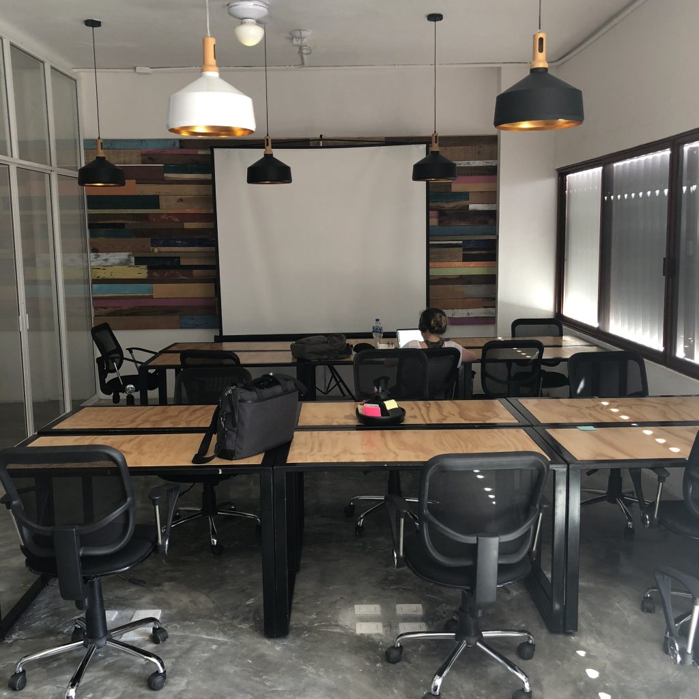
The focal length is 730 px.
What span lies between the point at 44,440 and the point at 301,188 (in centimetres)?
477

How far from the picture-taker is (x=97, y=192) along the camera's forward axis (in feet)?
25.1

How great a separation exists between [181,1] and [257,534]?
3739 millimetres

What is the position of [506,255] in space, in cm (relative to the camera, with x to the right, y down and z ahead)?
(163, -97, 757)

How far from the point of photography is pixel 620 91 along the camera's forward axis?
18.4 ft

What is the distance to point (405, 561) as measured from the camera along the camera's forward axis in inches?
112

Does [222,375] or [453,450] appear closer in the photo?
[453,450]

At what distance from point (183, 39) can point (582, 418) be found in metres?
4.75

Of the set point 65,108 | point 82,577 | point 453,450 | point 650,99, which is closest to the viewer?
point 82,577

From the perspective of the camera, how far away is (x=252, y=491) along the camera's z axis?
5070 mm

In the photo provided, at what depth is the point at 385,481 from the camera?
521 cm

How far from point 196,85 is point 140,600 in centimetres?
239

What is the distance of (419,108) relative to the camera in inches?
300

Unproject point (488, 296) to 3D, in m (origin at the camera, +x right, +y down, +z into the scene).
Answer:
(1.51, -0.57, 7.91)

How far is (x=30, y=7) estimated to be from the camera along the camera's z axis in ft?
17.4

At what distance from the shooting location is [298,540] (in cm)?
393

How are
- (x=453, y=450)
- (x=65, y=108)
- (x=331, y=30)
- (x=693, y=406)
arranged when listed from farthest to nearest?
1. (x=65, y=108)
2. (x=331, y=30)
3. (x=693, y=406)
4. (x=453, y=450)

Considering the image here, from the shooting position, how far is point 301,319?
7.87 m

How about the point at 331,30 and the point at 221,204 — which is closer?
the point at 331,30

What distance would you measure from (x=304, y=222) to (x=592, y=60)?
10.3 ft

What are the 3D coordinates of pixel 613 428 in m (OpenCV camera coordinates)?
(1.27, 0.38, 3.52)

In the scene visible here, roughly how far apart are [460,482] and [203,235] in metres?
5.80

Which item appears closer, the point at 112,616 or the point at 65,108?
the point at 112,616
